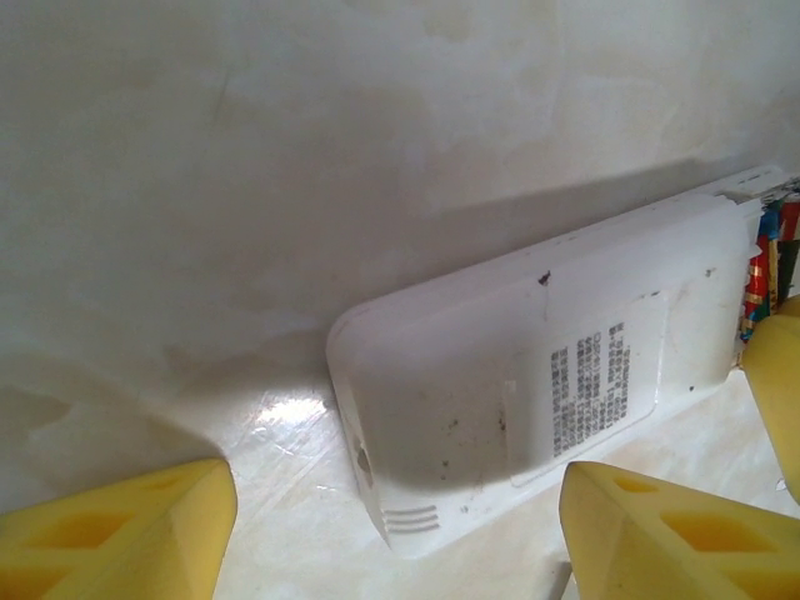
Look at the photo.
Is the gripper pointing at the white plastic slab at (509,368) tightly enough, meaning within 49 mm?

yes

